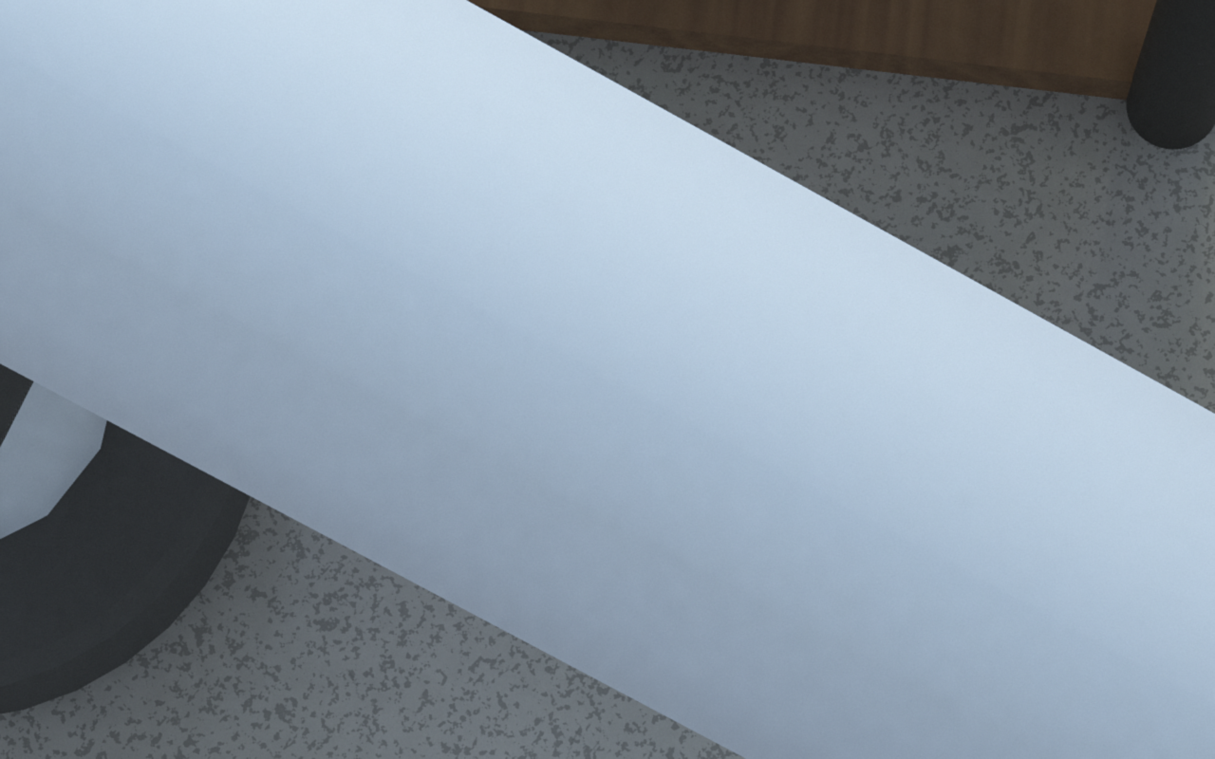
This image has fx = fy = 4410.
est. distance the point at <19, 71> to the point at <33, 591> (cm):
32.6
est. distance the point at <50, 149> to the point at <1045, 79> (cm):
40.5
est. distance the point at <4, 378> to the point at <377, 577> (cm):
18.2
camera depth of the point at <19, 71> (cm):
60.1
